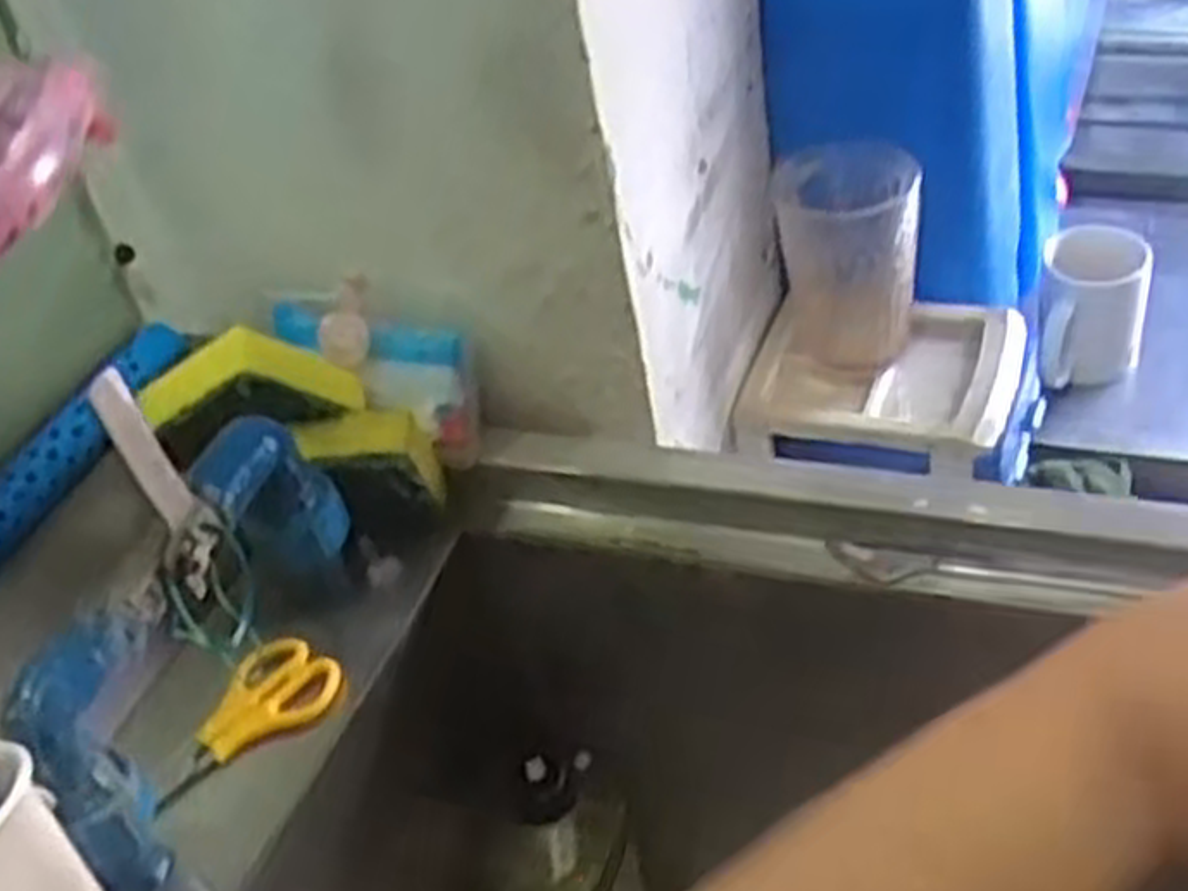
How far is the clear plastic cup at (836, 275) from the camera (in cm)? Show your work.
Edges: (853, 141), (841, 377)
Actual size across the view ≈ 14.8 cm
Size in pixels = √((853 - 841)² + (377 - 141)²) = 236 px
Focal length ≈ 1370 px
Depth = focal length × actual size / size in pixels = 1370 × 14.8 / 236 = 85.9 cm
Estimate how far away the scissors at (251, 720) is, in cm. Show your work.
Edges: (158, 798), (347, 690)
Actual size across the view ≈ 9.7 cm
Size in pixels = √((347 - 158)² + (798 - 690)²) = 218 px
Depth = focal length × actual size / size in pixels = 1370 × 9.7 / 218 = 61.0 cm
